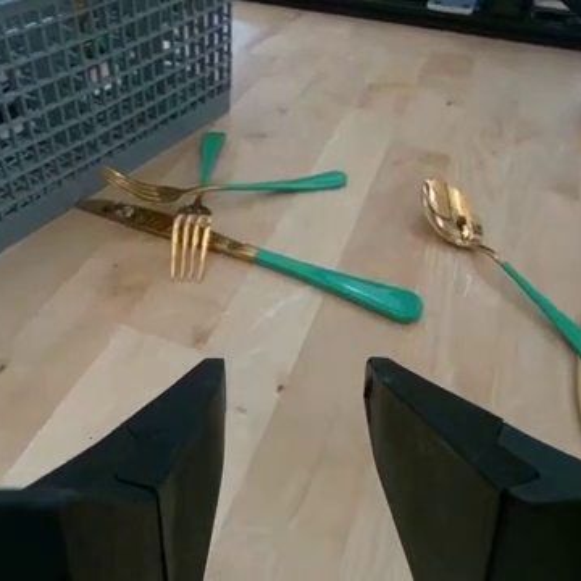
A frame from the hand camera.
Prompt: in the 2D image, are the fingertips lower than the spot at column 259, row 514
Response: no

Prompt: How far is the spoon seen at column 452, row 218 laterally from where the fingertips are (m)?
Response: 0.115 meters to the right

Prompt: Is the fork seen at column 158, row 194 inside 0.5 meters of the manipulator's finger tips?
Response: yes

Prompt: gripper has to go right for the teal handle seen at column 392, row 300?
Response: yes

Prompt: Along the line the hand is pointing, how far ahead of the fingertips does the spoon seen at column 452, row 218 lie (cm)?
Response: 22.7 centimeters

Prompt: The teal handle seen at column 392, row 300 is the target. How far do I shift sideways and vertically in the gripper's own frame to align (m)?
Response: 0.066 meters to the right, then 0.043 meters down

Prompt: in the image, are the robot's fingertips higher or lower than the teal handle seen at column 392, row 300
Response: lower

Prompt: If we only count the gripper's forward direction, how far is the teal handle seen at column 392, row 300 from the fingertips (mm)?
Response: 169 millimeters

